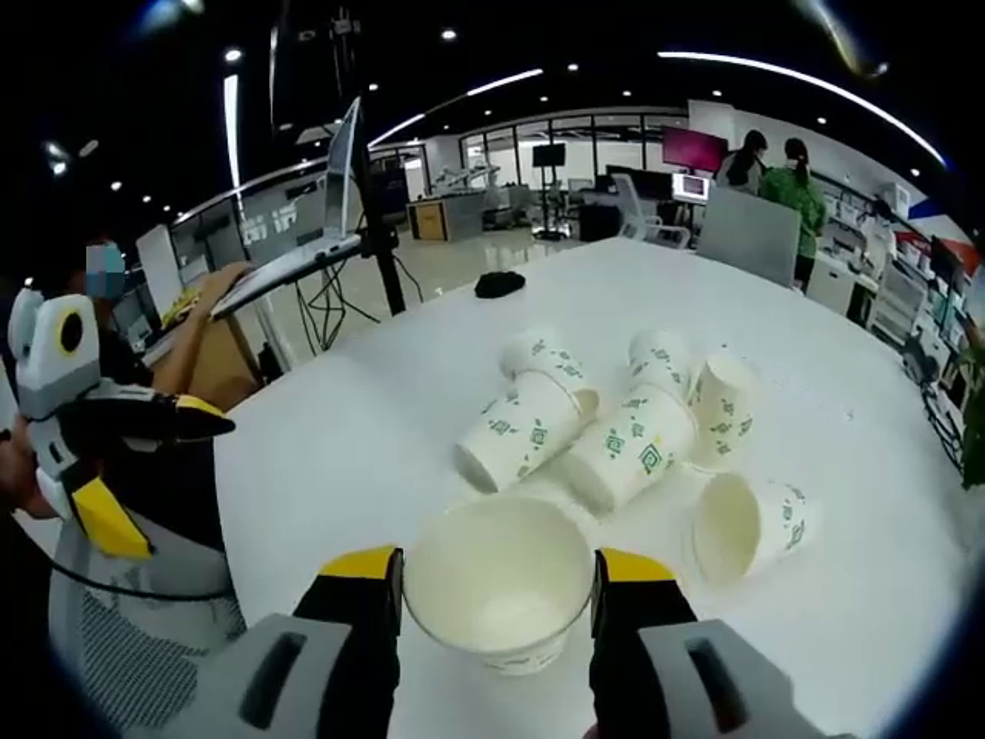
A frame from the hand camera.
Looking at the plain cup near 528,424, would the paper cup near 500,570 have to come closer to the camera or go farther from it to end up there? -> Farther.
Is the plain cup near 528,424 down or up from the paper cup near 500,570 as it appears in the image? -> Up.
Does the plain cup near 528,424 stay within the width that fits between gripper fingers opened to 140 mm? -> Yes.
